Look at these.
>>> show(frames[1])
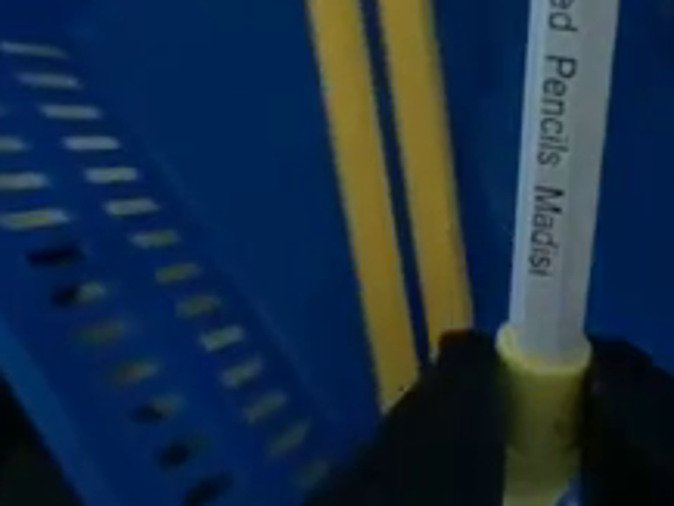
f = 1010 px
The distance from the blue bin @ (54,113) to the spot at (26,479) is 6.5 centimetres.
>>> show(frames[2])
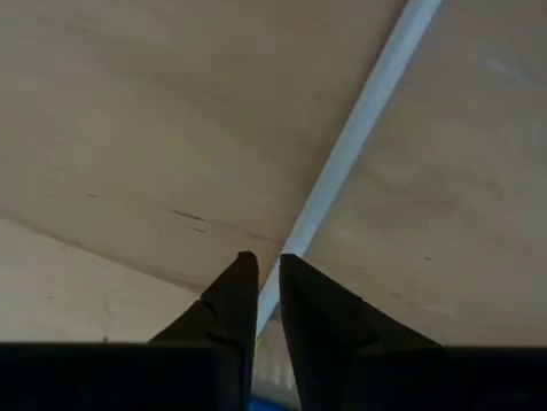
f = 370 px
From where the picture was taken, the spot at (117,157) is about 11.5 centimetres away.
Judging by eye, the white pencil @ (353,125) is 11.3 centimetres from the camera.
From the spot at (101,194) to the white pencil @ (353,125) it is 8.5 centimetres.
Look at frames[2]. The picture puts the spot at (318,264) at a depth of 13.8 centimetres.
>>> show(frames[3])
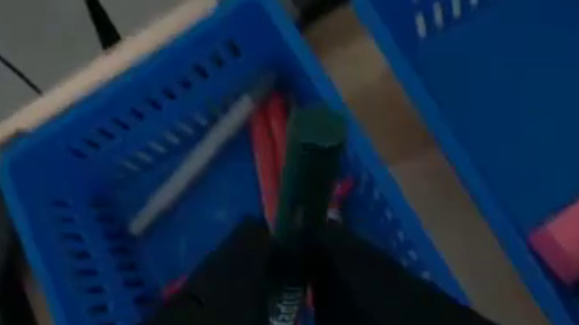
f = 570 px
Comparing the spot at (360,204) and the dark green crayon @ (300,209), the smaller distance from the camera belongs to the dark green crayon @ (300,209).
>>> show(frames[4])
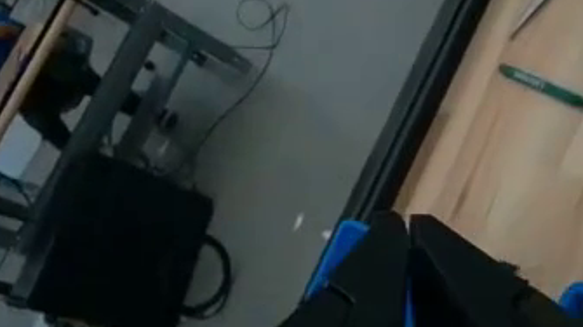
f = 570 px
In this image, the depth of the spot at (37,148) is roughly 277.5 centimetres.
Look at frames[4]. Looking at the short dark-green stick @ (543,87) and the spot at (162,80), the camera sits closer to the short dark-green stick @ (543,87).
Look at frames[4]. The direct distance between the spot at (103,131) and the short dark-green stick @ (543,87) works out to 229.0 centimetres.
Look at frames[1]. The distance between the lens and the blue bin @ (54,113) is 18.3 centimetres.
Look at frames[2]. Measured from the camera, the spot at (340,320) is 6.7 centimetres away.
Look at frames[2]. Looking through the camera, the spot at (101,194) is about 12.2 centimetres away.
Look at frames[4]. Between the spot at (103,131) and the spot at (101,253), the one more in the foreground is the spot at (101,253).
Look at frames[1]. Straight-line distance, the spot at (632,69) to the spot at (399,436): 11.0 centimetres.
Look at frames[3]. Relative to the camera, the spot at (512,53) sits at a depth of 21.1 centimetres.
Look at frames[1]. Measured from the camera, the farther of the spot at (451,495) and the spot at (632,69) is the spot at (632,69).
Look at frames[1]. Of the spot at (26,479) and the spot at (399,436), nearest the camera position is the spot at (399,436).
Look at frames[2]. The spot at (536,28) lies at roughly 10.2 centimetres from the camera.
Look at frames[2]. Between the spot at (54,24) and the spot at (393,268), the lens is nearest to the spot at (54,24).
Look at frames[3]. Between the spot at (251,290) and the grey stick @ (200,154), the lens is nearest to the spot at (251,290).
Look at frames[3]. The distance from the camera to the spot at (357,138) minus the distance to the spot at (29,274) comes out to -6.6 centimetres.
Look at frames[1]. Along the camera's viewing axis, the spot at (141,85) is 19.7 centimetres out.
